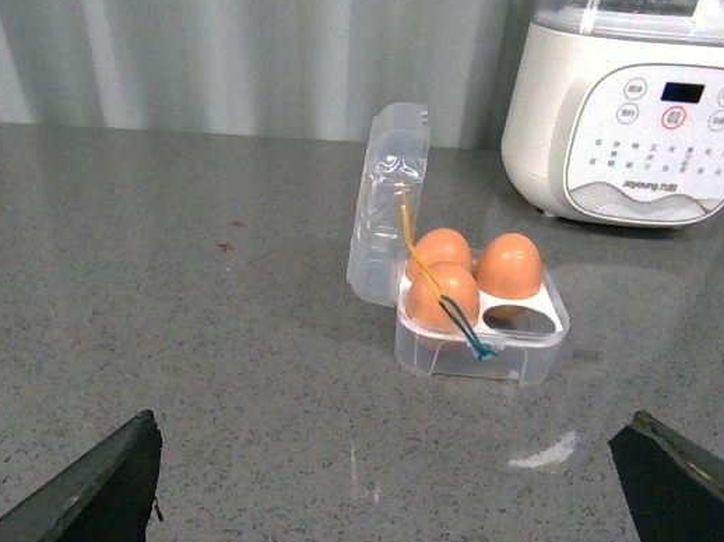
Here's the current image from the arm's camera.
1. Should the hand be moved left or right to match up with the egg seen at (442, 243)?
right
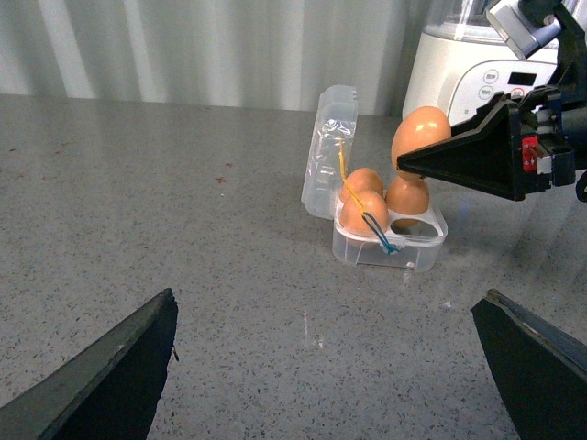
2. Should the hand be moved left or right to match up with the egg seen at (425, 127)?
right
